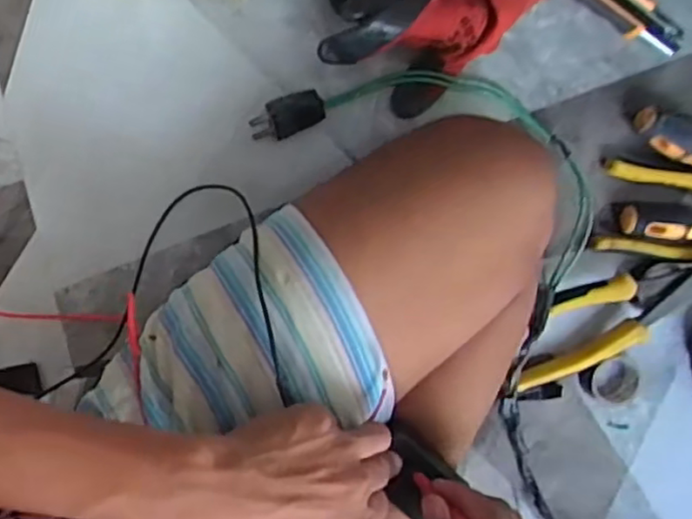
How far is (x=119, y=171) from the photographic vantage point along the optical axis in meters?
0.473

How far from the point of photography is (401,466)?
0.433m

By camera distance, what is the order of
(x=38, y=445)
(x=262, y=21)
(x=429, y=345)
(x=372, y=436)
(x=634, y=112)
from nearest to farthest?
(x=38, y=445) < (x=372, y=436) < (x=429, y=345) < (x=262, y=21) < (x=634, y=112)

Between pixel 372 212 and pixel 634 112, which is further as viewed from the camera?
pixel 634 112

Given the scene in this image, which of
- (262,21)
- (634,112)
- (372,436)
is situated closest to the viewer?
(372,436)

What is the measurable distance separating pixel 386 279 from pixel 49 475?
0.218 meters

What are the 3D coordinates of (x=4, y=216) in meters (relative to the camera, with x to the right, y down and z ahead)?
(-0.257, -0.032, 0.462)

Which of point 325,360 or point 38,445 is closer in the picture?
point 38,445

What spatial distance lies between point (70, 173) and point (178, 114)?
0.305 ft

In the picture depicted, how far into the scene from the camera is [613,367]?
22.38 inches

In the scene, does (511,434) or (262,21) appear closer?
(262,21)

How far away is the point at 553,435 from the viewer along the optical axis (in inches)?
23.01

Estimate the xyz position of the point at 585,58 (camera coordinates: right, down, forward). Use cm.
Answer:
(18.4, -15.6, 53.4)

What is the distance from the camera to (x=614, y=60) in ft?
1.760

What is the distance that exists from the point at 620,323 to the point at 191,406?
35.2 cm

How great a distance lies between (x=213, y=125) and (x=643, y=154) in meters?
0.326

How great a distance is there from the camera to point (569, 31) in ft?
1.720

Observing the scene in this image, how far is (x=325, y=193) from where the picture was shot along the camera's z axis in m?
0.424

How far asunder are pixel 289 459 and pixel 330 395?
0.219 feet

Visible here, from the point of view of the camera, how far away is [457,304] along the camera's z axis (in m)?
0.405

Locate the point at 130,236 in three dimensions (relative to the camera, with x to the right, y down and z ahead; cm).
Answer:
(-16.5, -1.7, 48.0)

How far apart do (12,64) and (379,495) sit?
1.277 ft

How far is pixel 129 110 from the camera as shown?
470 millimetres
